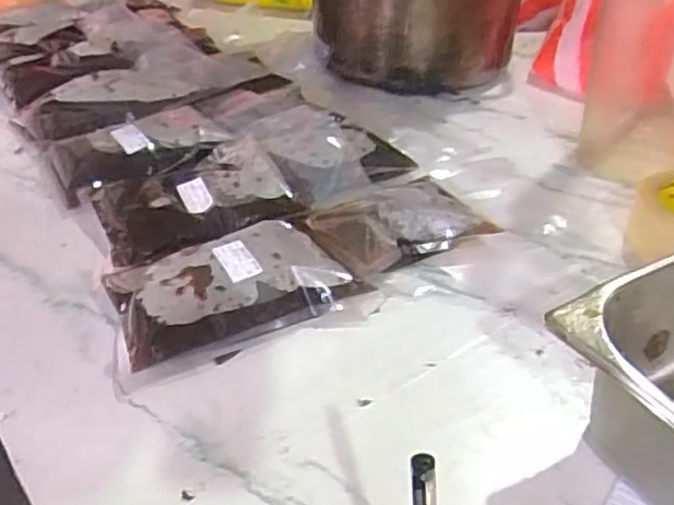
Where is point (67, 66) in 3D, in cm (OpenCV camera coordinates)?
(-35.7, -24.6, 91.4)

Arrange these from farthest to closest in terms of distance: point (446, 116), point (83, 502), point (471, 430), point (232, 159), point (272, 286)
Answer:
point (446, 116) > point (232, 159) > point (272, 286) > point (471, 430) > point (83, 502)

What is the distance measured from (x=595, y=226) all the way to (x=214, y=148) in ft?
1.286

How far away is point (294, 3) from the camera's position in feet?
3.926

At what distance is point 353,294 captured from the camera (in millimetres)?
549

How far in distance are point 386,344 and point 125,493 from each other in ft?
0.703

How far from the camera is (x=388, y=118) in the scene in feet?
3.034

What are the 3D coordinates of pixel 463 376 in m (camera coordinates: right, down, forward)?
(0.093, 0.091, 0.505)

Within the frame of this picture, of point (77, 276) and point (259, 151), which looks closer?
point (77, 276)

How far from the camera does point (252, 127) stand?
74.7 centimetres

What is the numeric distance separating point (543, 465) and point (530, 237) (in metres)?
0.253

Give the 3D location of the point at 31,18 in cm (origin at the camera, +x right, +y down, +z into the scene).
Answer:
(-47.4, -36.4, 107.2)

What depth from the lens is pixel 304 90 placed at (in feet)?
2.921

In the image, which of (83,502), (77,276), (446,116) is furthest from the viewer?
(446,116)

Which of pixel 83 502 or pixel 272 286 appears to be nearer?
pixel 83 502

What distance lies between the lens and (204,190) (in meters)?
0.680

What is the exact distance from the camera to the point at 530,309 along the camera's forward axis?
0.559m

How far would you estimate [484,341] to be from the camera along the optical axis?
533 millimetres

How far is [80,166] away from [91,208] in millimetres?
68

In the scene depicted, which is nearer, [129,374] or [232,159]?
[129,374]

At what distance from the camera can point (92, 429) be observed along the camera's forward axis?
46.1cm

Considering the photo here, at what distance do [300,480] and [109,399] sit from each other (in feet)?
0.494

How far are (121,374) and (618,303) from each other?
1.114 ft
